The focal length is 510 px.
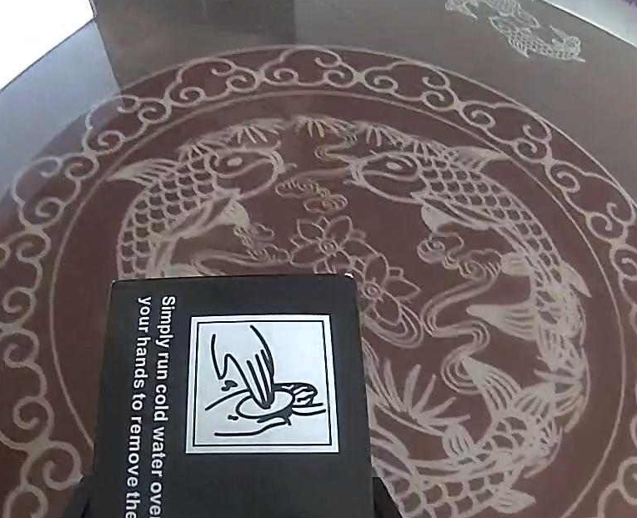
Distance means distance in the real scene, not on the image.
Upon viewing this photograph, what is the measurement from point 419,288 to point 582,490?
0.102m

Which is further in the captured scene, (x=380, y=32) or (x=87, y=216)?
(x=380, y=32)

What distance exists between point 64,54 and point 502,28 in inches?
12.29

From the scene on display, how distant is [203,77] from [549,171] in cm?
19.9

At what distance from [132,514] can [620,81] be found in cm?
39.5

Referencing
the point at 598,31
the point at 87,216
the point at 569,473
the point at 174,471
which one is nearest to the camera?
the point at 174,471

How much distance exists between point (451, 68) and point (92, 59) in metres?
0.230

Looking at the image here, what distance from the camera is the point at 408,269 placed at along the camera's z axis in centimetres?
21.0

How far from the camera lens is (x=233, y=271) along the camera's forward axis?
20.7cm

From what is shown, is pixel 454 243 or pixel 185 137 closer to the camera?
pixel 454 243

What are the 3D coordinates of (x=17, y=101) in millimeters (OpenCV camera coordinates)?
(-189, -113, 286)

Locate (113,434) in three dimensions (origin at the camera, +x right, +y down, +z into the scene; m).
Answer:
(-0.044, 0.037, 0.100)

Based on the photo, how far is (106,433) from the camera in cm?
10.0

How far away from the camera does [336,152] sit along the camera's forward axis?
0.815 feet

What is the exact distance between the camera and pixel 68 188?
0.773 ft

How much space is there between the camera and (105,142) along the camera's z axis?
0.255 meters

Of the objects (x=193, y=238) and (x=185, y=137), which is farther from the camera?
(x=185, y=137)

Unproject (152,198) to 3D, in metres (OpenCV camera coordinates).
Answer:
(-0.076, -0.030, 0.230)

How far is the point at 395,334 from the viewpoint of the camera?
19.3cm

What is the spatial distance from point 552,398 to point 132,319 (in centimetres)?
15.5

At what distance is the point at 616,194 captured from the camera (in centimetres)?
24.6

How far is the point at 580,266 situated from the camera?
0.217 metres

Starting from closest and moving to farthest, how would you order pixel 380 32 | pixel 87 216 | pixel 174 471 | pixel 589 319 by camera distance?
pixel 174 471 < pixel 589 319 < pixel 87 216 < pixel 380 32
